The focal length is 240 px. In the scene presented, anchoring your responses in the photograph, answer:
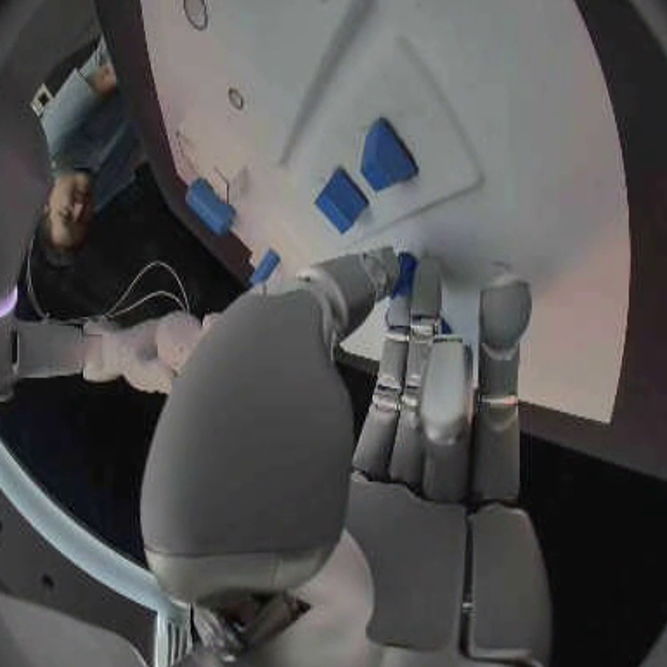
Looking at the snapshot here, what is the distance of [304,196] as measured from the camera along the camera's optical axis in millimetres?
157

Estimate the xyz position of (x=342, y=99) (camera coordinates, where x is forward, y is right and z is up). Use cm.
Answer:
(8.2, 0.3, 7.9)

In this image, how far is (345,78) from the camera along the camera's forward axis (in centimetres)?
7.4

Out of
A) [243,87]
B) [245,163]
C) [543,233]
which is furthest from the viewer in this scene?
[245,163]

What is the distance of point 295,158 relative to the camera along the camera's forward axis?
13.2 cm

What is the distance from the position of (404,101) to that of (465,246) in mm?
63

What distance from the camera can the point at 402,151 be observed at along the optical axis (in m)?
0.081

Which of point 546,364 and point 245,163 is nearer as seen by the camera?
point 546,364

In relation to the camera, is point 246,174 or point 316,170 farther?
point 246,174

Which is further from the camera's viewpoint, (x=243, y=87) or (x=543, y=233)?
(x=243, y=87)

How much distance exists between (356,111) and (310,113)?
2.8 centimetres

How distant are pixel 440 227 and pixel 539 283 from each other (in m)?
0.054

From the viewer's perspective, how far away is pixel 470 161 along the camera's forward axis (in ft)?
0.228

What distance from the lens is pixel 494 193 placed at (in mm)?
74

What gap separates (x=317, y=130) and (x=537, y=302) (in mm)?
132

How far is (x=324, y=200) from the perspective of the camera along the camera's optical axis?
0.111m

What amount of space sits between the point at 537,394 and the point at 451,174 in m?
0.163

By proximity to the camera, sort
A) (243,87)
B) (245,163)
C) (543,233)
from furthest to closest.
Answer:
(245,163)
(243,87)
(543,233)

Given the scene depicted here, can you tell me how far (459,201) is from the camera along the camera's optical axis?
0.089 meters

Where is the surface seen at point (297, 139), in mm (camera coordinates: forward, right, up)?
(118, -21, 89)

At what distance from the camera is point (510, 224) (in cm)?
7.8

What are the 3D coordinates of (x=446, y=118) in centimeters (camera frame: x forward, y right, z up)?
(6.4, 3.8, 6.0)

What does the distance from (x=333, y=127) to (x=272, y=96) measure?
0.036m
